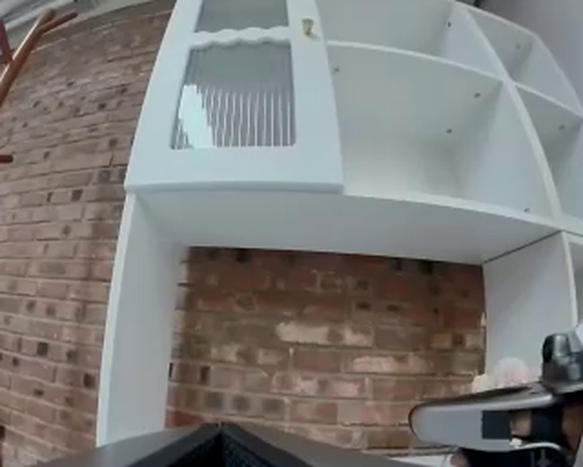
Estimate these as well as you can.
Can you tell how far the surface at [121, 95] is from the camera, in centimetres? Its depth is about 82.9 centimetres.
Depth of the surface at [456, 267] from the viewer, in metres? 0.707 metres, roughly.
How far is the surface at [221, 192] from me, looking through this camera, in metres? It's roughly 0.371 metres from the lens.
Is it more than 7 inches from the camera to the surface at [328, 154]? yes
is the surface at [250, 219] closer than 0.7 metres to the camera yes
